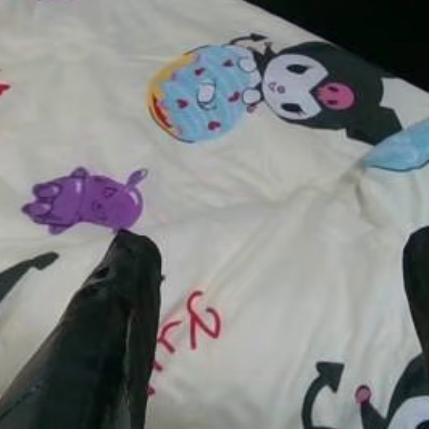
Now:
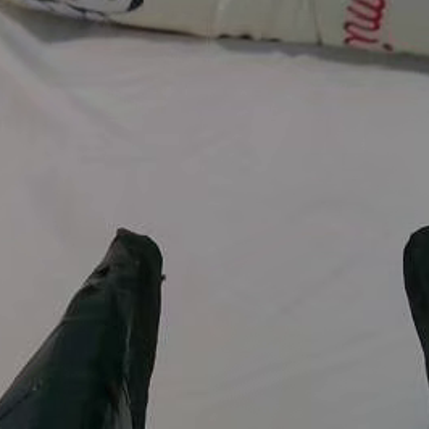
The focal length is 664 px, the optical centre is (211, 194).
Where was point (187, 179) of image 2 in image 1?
out of view
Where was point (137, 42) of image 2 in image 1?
out of view
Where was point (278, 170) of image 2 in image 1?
out of view
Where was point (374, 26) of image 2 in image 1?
out of view
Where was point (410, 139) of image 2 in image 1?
out of view
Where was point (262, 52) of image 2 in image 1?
out of view
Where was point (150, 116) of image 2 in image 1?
out of view
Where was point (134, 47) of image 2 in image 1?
out of view
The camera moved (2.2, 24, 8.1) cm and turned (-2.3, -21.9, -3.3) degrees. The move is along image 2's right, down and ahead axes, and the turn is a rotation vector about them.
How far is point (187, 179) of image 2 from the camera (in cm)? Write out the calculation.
Same point in image 1: out of view, so can't triangulate
Depth ≈ 35.3 cm
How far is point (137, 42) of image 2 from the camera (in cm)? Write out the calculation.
Same point in image 1: out of view, so can't triangulate
Depth ≈ 45.7 cm
